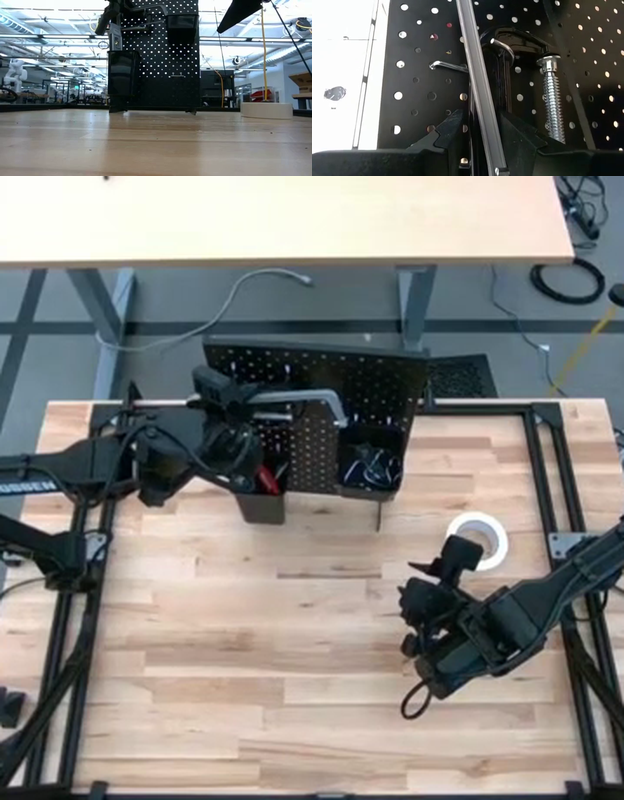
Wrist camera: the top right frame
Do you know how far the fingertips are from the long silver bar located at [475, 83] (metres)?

roughly 0.025m

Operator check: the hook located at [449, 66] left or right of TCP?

left

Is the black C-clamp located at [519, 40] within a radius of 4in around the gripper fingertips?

yes

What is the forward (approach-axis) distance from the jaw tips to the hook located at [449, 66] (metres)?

roughly 0.030m

